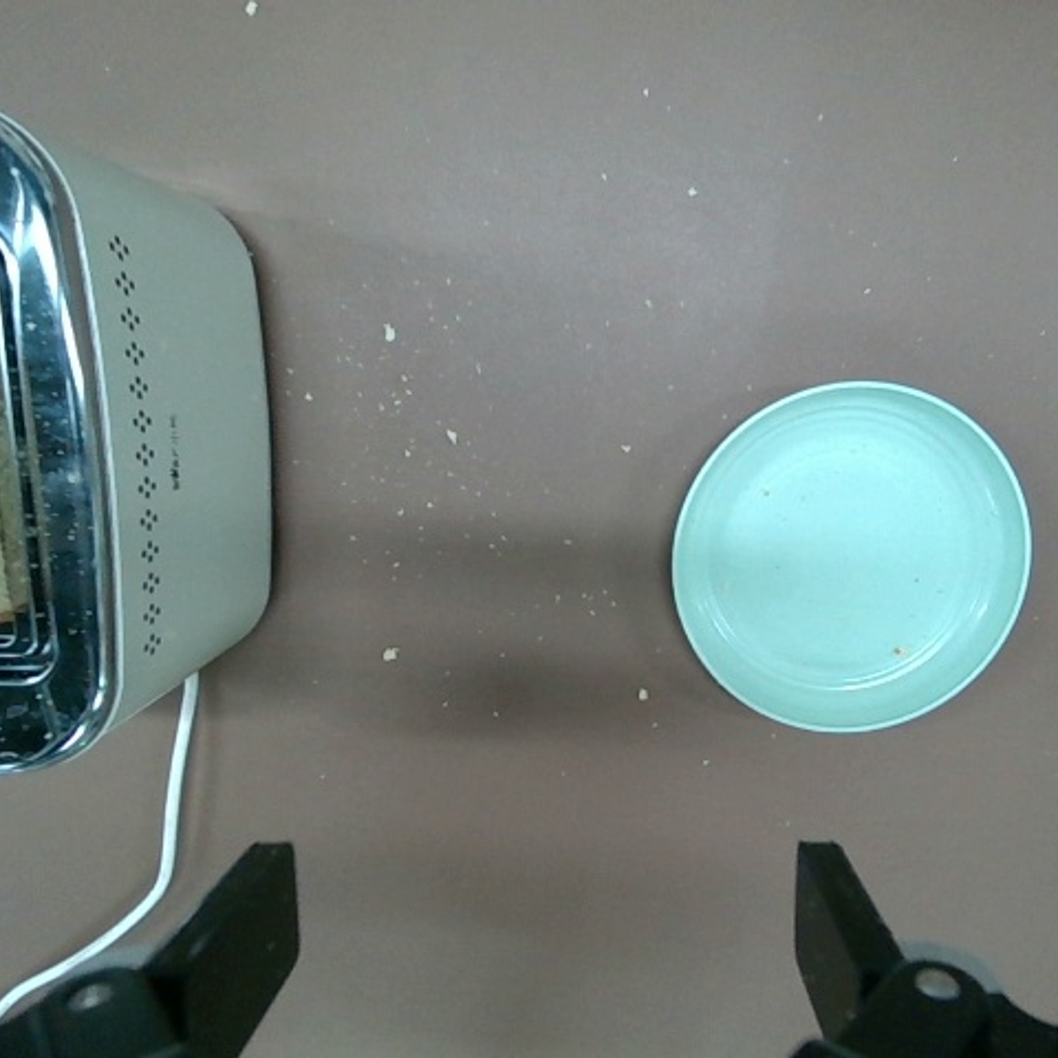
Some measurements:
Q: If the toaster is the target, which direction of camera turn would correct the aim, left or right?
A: Left
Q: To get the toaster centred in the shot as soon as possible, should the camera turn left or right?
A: Left
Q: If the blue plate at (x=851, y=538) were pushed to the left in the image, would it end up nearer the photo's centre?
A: Yes
